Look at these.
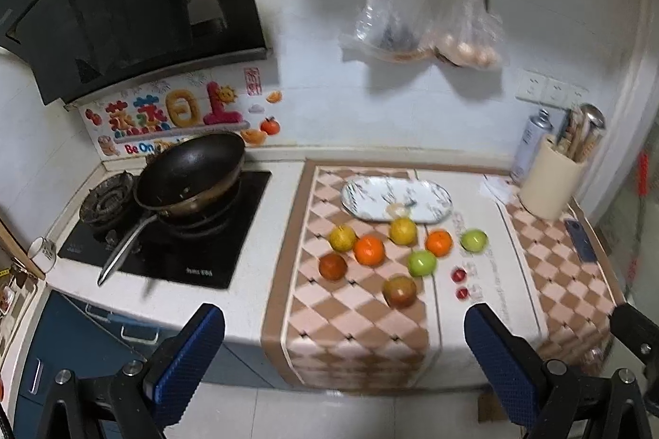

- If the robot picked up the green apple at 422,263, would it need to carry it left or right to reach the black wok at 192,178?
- Left.
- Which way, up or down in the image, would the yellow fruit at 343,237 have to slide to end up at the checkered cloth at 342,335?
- Down.
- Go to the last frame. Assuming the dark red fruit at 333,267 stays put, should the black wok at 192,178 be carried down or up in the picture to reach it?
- Down.
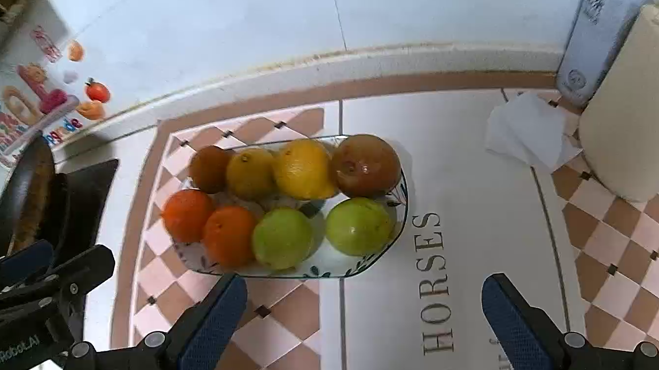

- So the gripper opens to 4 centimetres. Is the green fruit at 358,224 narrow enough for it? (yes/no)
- No.
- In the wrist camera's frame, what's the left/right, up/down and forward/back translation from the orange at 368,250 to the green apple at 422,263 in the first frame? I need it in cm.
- 11 centimetres right, 2 centimetres down, 3 centimetres back.
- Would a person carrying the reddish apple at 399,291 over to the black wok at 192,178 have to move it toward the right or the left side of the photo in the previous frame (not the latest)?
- Left.
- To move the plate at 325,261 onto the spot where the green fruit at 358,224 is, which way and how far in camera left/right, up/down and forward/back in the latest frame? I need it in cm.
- 3 centimetres right, 4 centimetres up, 3 centimetres back.
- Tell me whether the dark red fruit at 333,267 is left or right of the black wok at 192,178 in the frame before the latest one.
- Right.
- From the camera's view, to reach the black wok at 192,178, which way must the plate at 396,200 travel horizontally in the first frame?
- Left.
